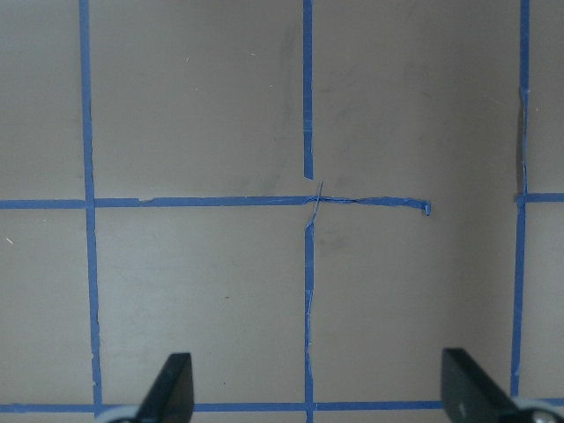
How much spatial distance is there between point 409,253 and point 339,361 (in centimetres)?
14.8

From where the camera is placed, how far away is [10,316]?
466mm

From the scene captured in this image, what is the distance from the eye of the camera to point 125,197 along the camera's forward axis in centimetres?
45.6

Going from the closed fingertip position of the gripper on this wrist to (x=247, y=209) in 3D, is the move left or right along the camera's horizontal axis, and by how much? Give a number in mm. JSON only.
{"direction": "left", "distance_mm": 52}

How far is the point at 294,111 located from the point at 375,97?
9.0 centimetres

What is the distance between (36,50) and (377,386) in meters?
0.535

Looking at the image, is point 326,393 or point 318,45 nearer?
point 318,45

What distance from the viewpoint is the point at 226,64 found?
0.445 m

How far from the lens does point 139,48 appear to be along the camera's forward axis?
0.444m

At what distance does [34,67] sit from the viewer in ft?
1.460

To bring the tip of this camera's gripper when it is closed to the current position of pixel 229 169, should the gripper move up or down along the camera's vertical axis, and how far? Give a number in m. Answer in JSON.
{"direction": "up", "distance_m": 0.106}

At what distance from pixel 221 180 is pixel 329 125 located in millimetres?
133

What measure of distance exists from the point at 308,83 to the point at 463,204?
0.717 ft

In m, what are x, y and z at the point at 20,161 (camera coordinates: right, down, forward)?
(-0.292, -0.057, 0.453)

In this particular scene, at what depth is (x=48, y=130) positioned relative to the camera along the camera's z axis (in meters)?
0.450

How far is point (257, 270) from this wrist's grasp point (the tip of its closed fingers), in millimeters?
305

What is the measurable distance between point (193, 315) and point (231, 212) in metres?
0.125

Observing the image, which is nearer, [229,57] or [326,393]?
[229,57]

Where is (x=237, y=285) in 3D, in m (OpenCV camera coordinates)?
(-0.052, 0.082, 0.464)

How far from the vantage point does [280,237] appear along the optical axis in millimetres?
459

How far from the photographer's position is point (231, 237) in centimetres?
46.0

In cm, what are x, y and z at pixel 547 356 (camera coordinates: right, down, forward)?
(30.5, 16.6, 47.0)

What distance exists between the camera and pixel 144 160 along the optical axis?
0.453 metres

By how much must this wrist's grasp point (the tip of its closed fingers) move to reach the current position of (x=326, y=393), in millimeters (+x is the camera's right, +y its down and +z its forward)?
(38, 151, 313)
